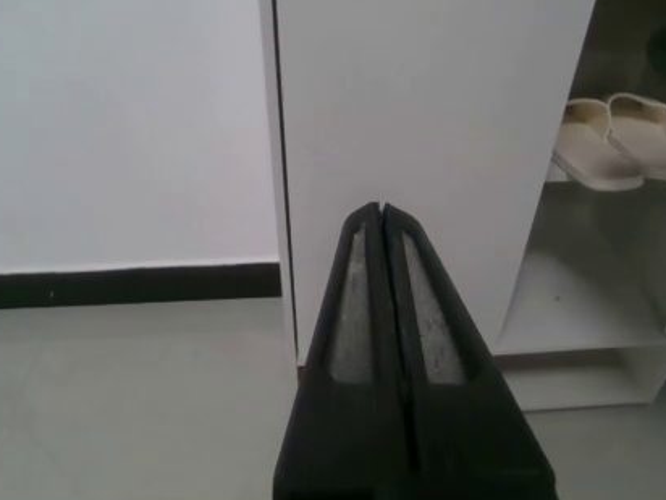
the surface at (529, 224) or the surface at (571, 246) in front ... the surface at (529, 224)
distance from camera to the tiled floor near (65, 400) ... 740 mm
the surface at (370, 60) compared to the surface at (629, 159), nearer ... the surface at (370, 60)
